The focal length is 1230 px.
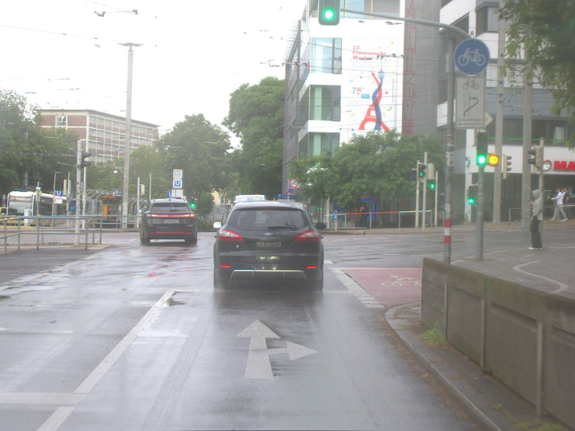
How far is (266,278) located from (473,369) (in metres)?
9.65

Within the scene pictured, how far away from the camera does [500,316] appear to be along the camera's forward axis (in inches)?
390

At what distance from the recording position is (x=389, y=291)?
19770mm

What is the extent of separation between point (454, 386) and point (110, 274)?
14.2 metres

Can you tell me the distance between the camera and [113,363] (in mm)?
10613

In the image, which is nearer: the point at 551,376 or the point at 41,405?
the point at 551,376

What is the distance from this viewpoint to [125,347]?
39.7 feet

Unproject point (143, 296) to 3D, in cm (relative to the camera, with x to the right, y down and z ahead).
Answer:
(-213, 119, 1823)

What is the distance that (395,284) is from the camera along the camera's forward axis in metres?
21.4

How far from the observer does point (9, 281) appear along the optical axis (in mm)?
20544

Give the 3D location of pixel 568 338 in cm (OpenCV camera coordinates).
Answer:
(170, 74, 749)

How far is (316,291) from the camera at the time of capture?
762 inches

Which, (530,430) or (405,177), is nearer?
(530,430)

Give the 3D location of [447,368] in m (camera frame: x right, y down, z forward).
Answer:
(1.34, 1.28, 10.40)

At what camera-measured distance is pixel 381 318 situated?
50.3ft

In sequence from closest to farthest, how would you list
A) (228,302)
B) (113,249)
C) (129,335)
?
(129,335)
(228,302)
(113,249)

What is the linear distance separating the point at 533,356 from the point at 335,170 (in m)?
69.1

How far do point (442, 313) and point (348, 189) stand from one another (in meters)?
60.1

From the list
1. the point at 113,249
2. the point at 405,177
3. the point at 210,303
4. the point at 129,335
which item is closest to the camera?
the point at 129,335

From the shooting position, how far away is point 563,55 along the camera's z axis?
14.6 m

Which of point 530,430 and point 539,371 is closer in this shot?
point 530,430

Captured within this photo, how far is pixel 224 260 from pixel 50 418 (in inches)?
442

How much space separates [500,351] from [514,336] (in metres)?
0.56
